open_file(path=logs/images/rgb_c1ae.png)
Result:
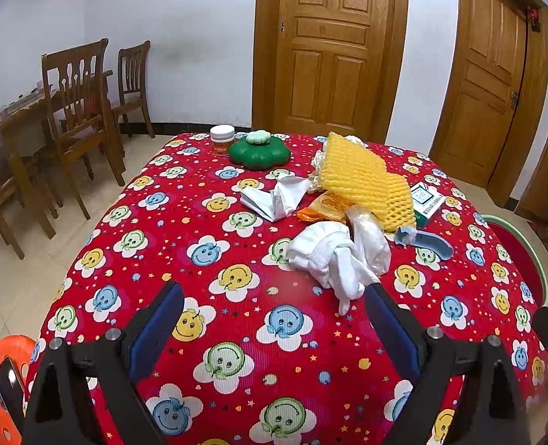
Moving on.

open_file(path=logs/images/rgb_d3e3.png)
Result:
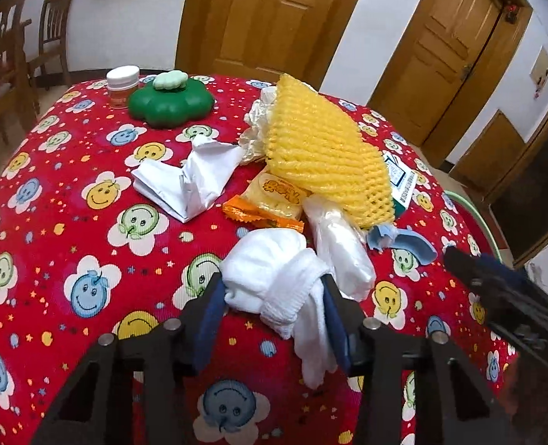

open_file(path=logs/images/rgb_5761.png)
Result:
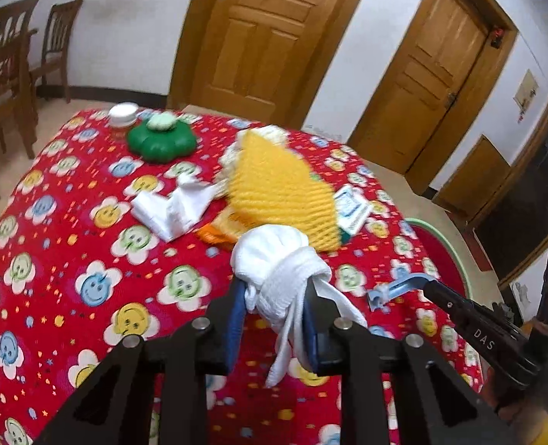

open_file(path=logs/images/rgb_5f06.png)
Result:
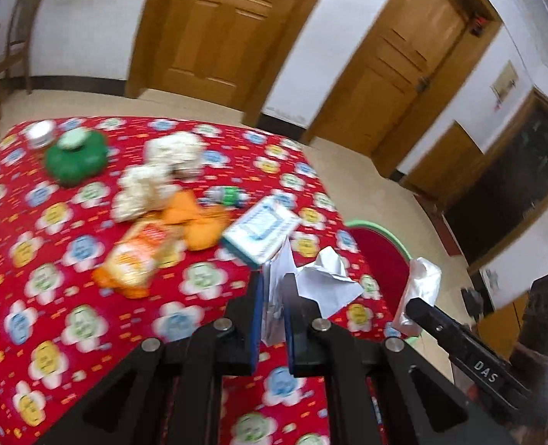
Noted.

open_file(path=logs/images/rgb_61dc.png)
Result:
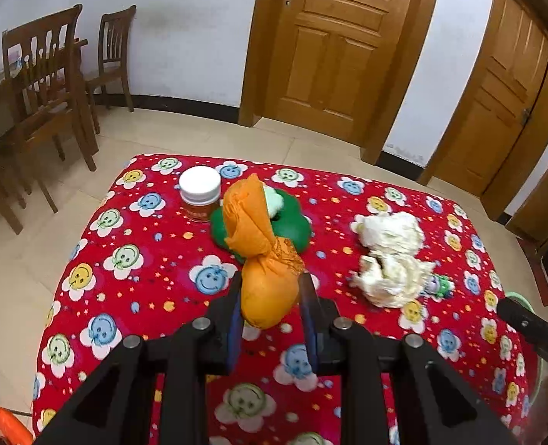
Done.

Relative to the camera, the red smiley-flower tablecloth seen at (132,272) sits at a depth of 179 mm.
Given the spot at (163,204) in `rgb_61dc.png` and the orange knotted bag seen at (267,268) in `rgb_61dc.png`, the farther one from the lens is the spot at (163,204) in `rgb_61dc.png`.
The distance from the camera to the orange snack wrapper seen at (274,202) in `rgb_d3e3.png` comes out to 147 mm.
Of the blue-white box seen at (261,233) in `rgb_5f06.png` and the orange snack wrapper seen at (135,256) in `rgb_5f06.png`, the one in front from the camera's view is the orange snack wrapper.
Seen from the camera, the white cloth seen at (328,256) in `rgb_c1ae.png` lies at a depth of 171 mm.
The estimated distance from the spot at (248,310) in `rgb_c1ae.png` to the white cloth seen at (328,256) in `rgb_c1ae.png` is 74 mm.
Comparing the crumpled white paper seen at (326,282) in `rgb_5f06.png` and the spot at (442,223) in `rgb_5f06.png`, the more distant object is the spot at (442,223) in `rgb_5f06.png`.
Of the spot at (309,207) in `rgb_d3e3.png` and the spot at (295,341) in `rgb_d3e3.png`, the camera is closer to the spot at (295,341) in `rgb_d3e3.png`.
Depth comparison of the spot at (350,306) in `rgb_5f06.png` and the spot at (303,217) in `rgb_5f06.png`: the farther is the spot at (303,217) in `rgb_5f06.png`.
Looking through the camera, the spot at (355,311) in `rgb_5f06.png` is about 252 mm away.
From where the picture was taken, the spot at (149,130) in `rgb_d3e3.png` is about 193 mm away.
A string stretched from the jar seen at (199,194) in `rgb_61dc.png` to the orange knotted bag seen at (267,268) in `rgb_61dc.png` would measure 125 mm.
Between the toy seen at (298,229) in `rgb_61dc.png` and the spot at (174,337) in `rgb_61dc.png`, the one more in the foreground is the spot at (174,337) in `rgb_61dc.png`.
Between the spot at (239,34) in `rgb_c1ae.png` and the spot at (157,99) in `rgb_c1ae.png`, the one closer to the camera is the spot at (239,34) in `rgb_c1ae.png`.
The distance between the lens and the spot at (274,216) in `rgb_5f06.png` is 268 mm.
